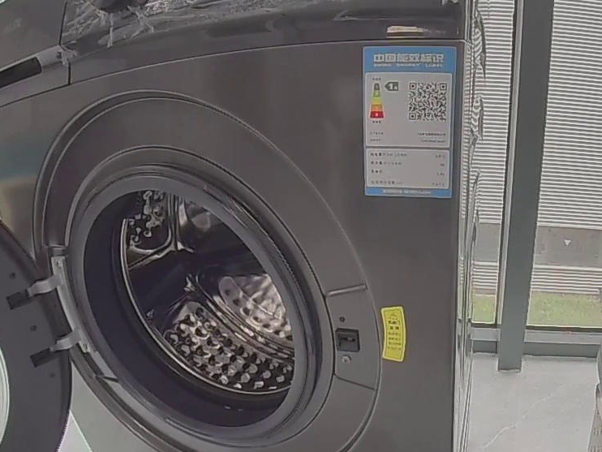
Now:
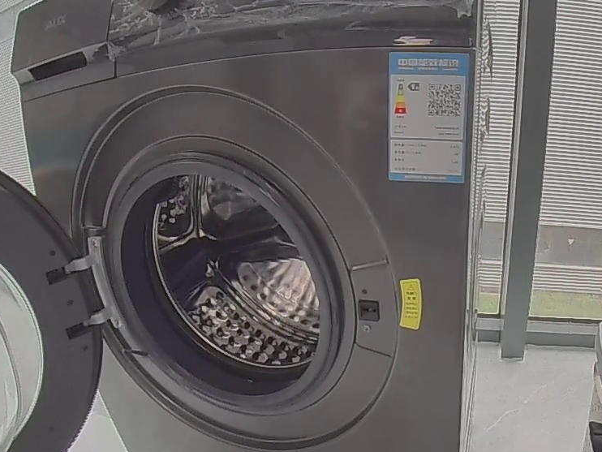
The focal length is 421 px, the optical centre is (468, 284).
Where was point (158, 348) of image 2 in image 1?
[129, 375]
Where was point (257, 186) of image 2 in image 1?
[221, 203]
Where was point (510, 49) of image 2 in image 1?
[506, 54]
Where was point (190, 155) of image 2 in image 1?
[149, 169]
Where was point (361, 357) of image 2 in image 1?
[341, 389]
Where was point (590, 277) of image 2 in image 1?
[586, 277]
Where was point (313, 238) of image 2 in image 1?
[284, 261]
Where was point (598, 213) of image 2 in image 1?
[594, 212]
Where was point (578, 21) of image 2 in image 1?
[572, 21]
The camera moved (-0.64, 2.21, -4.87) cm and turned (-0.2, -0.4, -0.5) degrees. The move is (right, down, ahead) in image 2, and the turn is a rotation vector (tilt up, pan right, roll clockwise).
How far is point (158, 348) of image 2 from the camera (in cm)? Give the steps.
Match in image 1: (129, 375)
Lens distortion: too large to triangulate
Depth ≈ 48.3 cm
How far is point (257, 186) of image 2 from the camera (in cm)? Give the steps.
Match in image 1: (221, 203)
Lens distortion: too large to triangulate
Depth ≈ 37.6 cm
